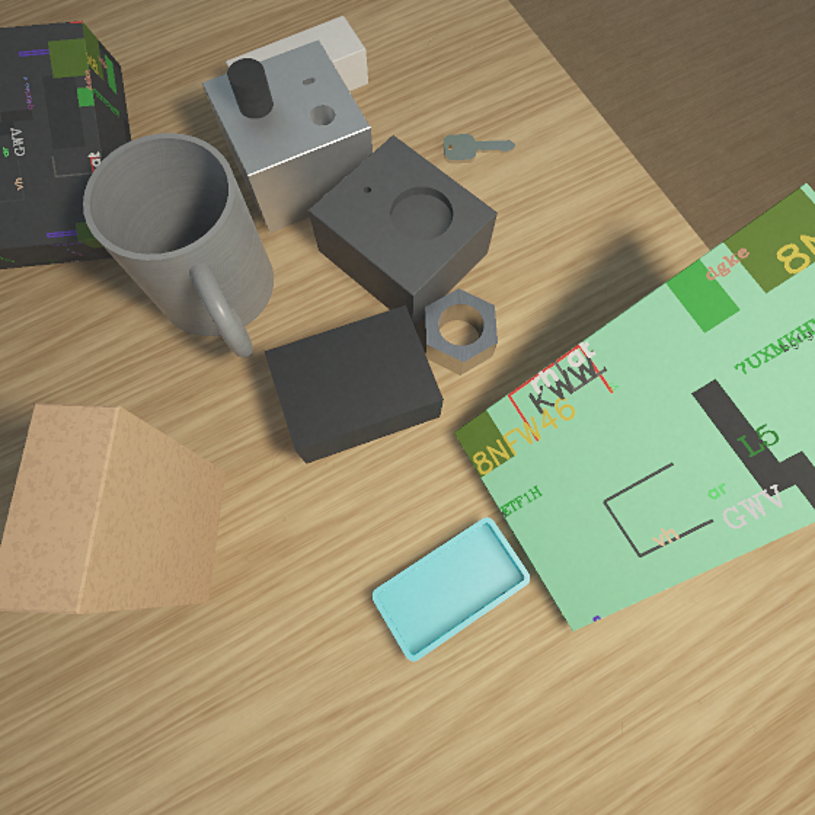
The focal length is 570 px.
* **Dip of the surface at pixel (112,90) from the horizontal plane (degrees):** 90 degrees
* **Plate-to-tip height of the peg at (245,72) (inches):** 0.8 inches
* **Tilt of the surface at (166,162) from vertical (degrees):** 0 degrees
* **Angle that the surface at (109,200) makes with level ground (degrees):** 90 degrees
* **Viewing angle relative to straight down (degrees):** 17 degrees
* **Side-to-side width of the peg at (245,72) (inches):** 0.8 inches
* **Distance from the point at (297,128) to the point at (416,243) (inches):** 3.6 inches
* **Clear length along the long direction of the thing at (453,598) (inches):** 2.6 inches
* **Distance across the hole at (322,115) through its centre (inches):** 0.6 inches
